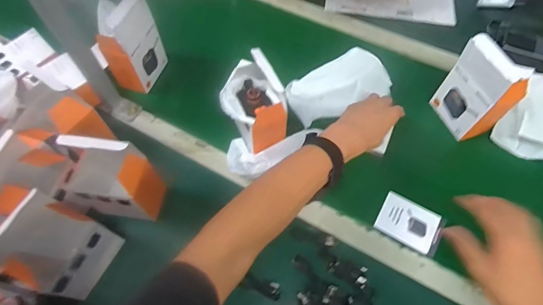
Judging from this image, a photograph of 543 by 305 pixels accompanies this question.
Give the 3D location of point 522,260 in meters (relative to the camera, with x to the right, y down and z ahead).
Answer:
(0.283, 0.121, 0.393)

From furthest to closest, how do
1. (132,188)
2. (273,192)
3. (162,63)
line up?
1. (162,63)
2. (132,188)
3. (273,192)

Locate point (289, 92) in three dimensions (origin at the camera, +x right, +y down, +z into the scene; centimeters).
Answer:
(3.3, -11.6, 64.1)

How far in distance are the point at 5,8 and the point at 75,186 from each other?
2.709 ft

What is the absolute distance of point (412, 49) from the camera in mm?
748

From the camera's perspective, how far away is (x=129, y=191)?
453 mm

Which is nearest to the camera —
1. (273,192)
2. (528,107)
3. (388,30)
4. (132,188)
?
(273,192)

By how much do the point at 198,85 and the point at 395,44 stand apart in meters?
0.516

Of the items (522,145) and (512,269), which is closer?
(512,269)

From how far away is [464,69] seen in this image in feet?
1.829

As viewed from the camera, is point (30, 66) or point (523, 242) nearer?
point (523, 242)

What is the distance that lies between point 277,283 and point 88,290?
272 millimetres

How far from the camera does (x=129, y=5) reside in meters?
0.539

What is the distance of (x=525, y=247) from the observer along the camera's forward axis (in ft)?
1.293

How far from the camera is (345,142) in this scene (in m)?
0.466

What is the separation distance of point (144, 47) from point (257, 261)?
42.7 cm

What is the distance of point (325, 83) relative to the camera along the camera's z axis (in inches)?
24.91

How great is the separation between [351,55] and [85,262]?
1.800 feet

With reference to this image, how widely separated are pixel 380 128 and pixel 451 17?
438 millimetres

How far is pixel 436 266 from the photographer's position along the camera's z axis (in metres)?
0.526

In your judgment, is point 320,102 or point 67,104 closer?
point 67,104

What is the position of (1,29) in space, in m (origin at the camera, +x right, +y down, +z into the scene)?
(-0.835, -0.382, 0.998)

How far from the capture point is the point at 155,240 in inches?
21.69
